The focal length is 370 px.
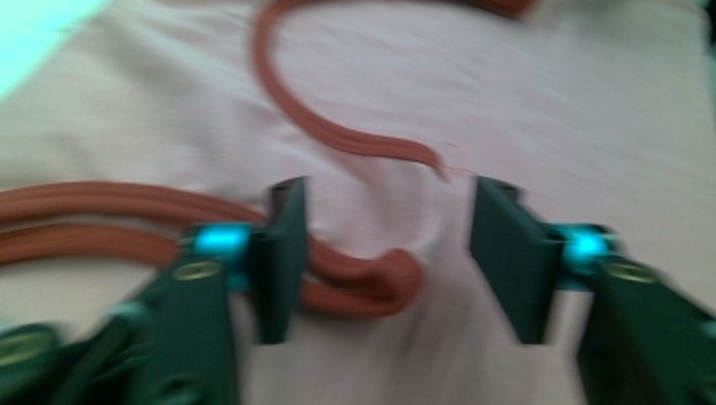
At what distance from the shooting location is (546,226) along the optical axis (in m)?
0.077

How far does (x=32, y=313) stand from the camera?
0.090 m

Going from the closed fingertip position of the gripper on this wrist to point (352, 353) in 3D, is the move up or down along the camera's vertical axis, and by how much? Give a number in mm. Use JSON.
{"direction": "down", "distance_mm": 36}

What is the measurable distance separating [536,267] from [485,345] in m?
0.047

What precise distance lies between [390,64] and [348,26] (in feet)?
0.114

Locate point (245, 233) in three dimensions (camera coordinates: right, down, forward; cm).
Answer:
(-2.3, 0.6, 7.5)

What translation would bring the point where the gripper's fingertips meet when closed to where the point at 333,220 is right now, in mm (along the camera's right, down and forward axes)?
(-18, -1, 15)

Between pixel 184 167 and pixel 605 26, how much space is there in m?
0.242

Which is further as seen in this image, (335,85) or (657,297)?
(335,85)

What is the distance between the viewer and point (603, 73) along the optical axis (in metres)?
0.189

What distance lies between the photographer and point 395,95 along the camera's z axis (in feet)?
0.535

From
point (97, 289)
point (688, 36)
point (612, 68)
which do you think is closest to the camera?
point (97, 289)

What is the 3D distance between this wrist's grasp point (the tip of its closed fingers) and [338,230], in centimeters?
2.1

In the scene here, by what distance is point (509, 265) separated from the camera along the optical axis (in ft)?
0.270

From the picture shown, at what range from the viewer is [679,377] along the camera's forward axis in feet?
0.155

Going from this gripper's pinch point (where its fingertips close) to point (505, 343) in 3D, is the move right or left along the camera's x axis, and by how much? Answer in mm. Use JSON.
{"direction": "right", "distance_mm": 35}

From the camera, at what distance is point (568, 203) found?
0.141 metres

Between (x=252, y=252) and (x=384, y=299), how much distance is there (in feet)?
0.166

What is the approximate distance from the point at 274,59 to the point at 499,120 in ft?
0.344

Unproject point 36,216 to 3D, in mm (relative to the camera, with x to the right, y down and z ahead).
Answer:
(-87, 4, 98)

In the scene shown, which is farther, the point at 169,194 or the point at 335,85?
the point at 335,85

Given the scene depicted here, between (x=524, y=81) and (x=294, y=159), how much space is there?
0.391 feet

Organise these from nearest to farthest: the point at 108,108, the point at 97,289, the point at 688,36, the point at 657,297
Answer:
the point at 657,297 < the point at 97,289 < the point at 108,108 < the point at 688,36

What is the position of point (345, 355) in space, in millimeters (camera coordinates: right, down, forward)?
(-4, 44, 105)

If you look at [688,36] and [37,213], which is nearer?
[37,213]

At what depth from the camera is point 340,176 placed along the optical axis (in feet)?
0.455

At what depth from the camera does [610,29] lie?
0.701 feet
